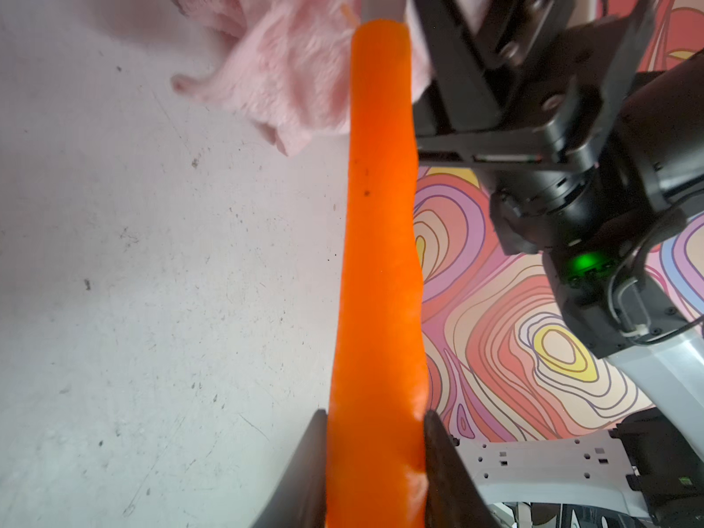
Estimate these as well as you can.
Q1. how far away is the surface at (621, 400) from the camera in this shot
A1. Around 23.2 inches

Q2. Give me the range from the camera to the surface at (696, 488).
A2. Around 9.7 inches

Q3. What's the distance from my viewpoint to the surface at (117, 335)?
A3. Around 5.2 inches

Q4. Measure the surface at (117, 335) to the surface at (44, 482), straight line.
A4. Around 1.9 inches

